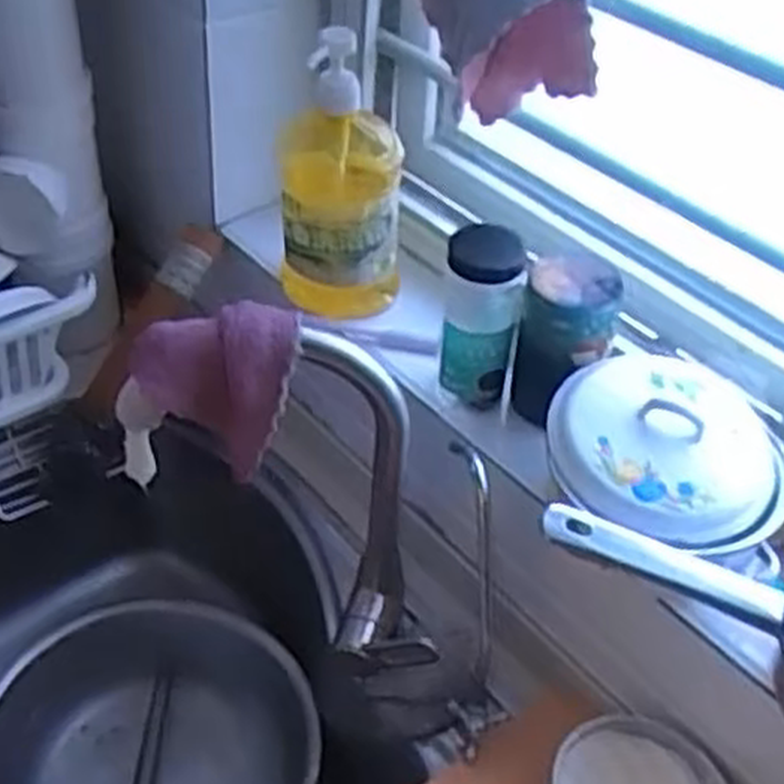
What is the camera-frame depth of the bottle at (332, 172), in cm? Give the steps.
Edges: (340, 26), (340, 320)
True size across the view ~ 25.0 cm
Size in pixels = 320 - 26 = 294 px
Focal length ~ 1050 px
Depth = focal length * true size / size in pixels = 1050 * 25.0 / 294 = 89.3 cm
